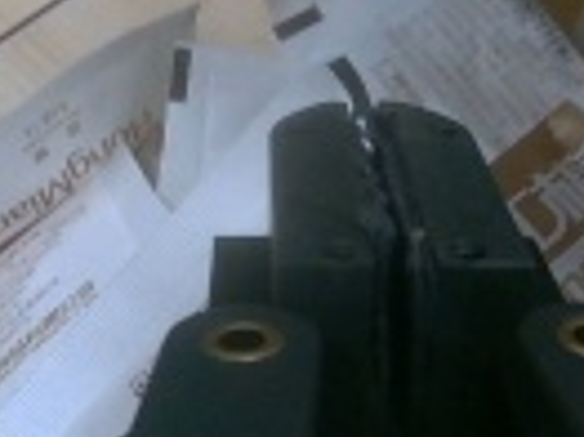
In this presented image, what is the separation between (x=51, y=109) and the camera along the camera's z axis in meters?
0.17

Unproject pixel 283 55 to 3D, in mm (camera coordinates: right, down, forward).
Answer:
(-2, -30, 177)

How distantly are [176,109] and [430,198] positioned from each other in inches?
3.52

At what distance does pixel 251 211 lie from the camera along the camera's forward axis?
0.542 feet

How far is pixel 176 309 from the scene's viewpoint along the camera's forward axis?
0.15 meters

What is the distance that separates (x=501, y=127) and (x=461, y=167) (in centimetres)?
7.7

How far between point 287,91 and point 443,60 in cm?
2.9

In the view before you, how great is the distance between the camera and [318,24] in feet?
0.59

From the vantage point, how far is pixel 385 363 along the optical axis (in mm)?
86

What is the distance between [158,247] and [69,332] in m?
0.02

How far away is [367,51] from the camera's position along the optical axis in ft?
0.58

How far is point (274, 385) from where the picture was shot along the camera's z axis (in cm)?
6.7

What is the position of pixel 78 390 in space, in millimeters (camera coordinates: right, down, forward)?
(-31, 25, 144)

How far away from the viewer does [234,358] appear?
0.230 feet

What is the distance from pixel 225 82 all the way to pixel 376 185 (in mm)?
84

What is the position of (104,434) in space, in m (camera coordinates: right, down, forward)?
(-0.026, 0.030, 0.140)

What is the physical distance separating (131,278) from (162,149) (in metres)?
0.03

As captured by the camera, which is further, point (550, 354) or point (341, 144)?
point (341, 144)

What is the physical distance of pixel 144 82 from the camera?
0.581 ft
